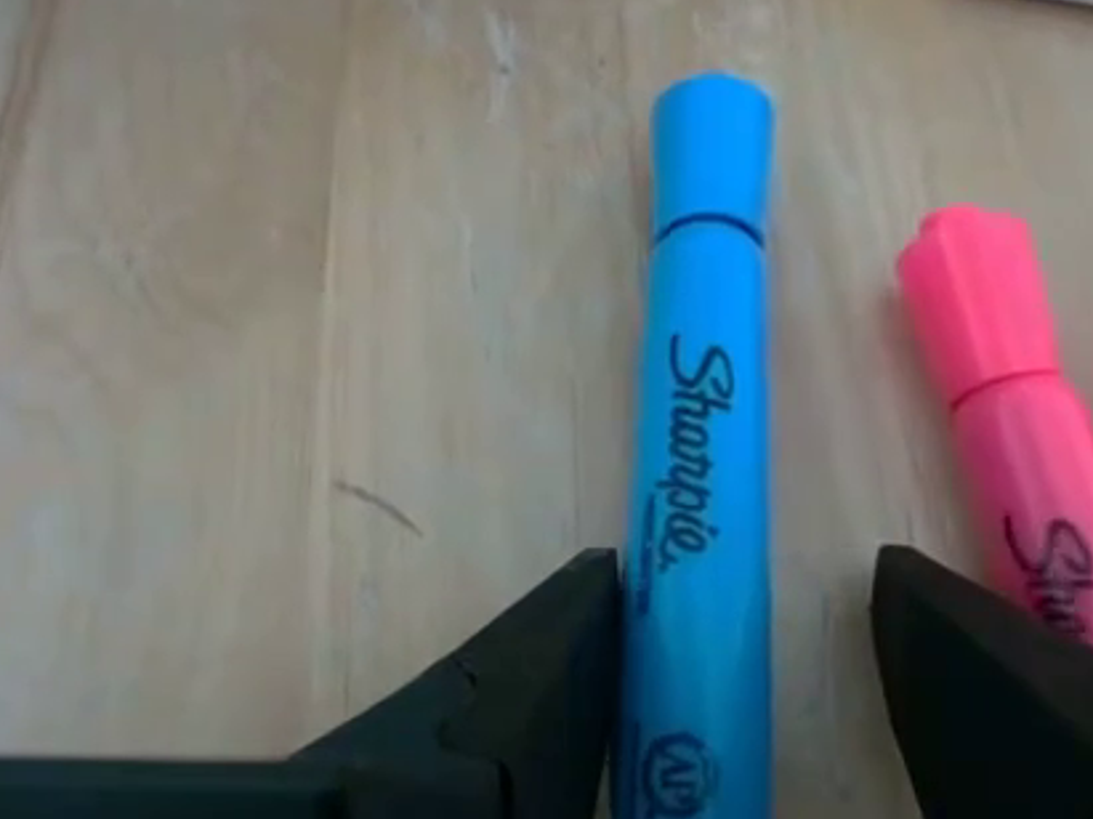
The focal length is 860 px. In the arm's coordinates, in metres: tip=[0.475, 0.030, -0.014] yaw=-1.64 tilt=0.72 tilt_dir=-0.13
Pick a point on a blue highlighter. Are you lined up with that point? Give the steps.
Blue highlighter: at (700, 432)
Going straight down, the gripper lands at: (736, 579)
Gap right in the image ≈ -0.006 m
Gap up in the image ≈ 0.014 m
Image right, in the arm's axes = (cos(yaw), sin(yaw)) = (cos(-1.64), sin(-1.64)) = (-0.069, -0.998)
Image up, in the arm's axes = (-sin(yaw), cos(yaw)) = (0.998, -0.069)
Move = gap right × image right + gap up × image up = -0.006 × (-0.069, -0.998) + 0.014 × (0.998, -0.069) = (0.014, 0.005) m
Target = tip + move = (0.475, 0.030) + (0.014, 0.005) = (0.489, 0.035) m
Length of the move = √(0.014² + 0.005²) = 0.015 m
Lined up (within 0.02 m)? 0.015 < 0.02, so yes
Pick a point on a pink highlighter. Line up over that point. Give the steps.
Pink highlighter: at (1027, 458)
Going straight down, the gripper lands at: (736, 579)
Gap right in the image ≈ 0.033 m
Gap up in the image ≈ 0.012 m
Image right, in the arm's axes = (cos(yaw), sin(yaw)) = (cos(-1.64), sin(-1.64)) = (-0.069, -0.998)
Image up, in the arm's axes = (-sin(yaw), cos(yaw)) = (0.998, -0.069)
Move = gap right × image right + gap up × image up = 0.033 × (-0.069, -0.998) + 0.012 × (0.998, -0.069) = (0.010, -0.034) m
Target = tip + move = (0.475, 0.030) + (0.010, -0.034) = (0.485, -0.004) m
Length of the move = √(0.010² + (-0.034)²) = 0.035 m
Lined up before moving (within 0.02 m)? 0.035 ≥ 0.02, so no
